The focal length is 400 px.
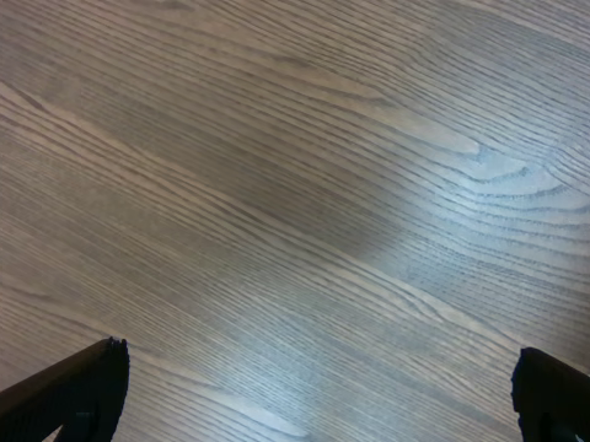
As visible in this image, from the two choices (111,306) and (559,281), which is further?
(111,306)

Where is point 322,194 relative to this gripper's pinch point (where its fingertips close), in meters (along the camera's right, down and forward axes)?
(0.018, -0.055, 0.228)

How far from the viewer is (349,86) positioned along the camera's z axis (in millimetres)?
309

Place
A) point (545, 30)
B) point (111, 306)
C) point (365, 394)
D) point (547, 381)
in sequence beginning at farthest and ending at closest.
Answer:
1. point (111, 306)
2. point (365, 394)
3. point (545, 30)
4. point (547, 381)

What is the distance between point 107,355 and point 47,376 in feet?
0.051

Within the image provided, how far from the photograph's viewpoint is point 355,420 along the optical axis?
344 millimetres

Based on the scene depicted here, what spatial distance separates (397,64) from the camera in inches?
11.84

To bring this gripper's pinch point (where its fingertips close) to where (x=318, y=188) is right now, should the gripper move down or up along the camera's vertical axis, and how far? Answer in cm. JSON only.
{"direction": "up", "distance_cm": 6.0}

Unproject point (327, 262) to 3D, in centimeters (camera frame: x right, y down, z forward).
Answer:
(2.7, 3.4, 33.0)

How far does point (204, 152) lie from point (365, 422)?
0.270 m

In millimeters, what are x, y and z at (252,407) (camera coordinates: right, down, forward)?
(-38, 167, 359)

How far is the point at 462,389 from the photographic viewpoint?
1.063 ft

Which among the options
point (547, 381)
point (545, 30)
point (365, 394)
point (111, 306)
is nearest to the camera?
point (547, 381)

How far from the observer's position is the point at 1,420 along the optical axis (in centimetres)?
6.3

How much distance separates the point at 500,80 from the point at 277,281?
23.6 centimetres

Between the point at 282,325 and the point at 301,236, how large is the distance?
0.080m

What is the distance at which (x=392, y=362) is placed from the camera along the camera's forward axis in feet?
1.088

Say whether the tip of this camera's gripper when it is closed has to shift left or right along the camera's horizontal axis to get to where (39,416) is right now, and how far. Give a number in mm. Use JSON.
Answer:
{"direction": "left", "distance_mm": 48}

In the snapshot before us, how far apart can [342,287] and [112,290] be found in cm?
20.7

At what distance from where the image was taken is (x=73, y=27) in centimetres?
34.2

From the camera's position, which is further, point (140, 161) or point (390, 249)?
point (140, 161)

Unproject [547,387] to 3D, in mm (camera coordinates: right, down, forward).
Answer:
(52, 34, 78)

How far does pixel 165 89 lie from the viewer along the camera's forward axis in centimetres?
33.5

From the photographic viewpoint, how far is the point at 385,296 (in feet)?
1.067

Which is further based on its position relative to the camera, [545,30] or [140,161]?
[140,161]

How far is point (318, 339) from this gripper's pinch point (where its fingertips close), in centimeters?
25.5

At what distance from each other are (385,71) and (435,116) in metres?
0.052
